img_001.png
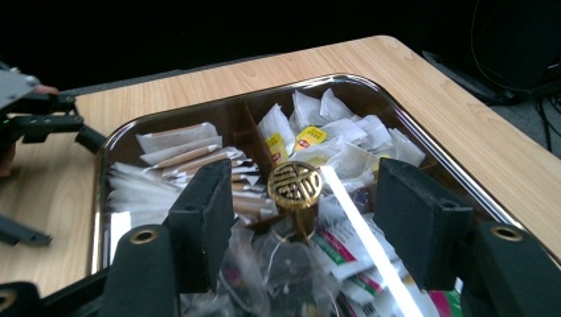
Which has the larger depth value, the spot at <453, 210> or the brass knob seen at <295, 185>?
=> It would be the brass knob seen at <295, 185>.
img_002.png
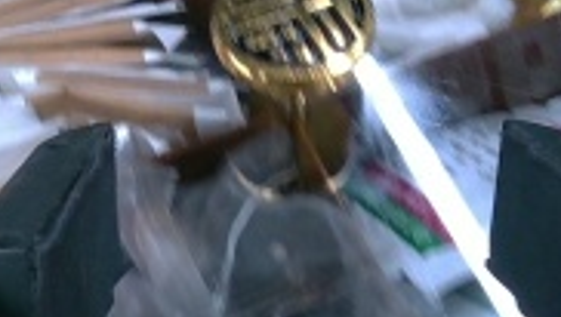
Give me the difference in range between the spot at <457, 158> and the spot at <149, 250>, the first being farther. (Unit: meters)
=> Depth difference is 0.039 m.
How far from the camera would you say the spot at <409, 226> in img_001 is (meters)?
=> The spot at <409, 226> in img_001 sits about 0.081 m away.
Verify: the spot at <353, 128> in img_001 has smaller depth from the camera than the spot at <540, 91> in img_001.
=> yes
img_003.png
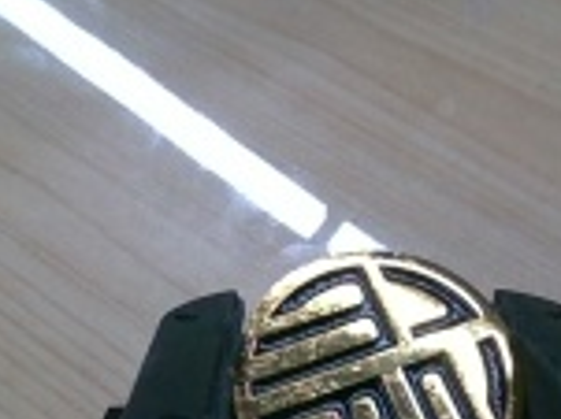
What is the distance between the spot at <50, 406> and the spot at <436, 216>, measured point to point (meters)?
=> Around 0.079 m, point to point.
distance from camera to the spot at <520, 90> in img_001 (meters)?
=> I'd estimate 1.291 m.
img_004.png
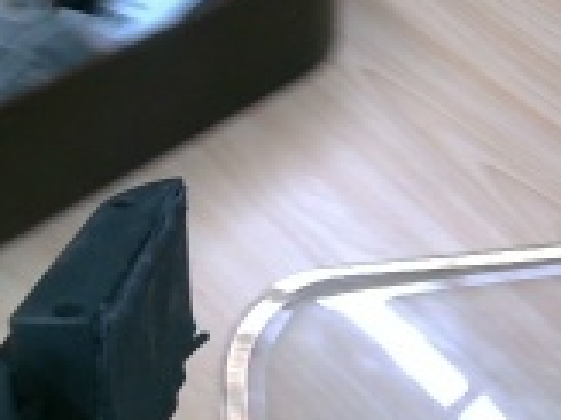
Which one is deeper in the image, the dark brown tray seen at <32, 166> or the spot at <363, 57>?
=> The spot at <363, 57> is the farther one.
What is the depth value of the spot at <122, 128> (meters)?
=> Maybe 0.285 m.
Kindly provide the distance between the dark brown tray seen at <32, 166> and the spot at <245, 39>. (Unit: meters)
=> Around 0.095 m, point to point.
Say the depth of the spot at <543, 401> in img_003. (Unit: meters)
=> Estimated at 0.076 m.
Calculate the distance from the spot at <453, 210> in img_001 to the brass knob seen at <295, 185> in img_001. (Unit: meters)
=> Around 0.108 m, point to point.
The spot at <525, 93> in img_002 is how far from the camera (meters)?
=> 0.205 m from the camera.
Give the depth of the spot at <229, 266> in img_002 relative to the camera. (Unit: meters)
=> 0.139 m or so.
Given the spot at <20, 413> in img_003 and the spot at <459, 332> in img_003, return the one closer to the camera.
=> Pretty sure it's the spot at <459, 332> in img_003.
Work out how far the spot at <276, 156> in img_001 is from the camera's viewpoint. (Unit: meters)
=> About 0.249 m.
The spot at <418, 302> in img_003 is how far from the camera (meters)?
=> It's 0.083 m away.
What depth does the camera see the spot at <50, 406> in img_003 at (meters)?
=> Maybe 0.137 m.
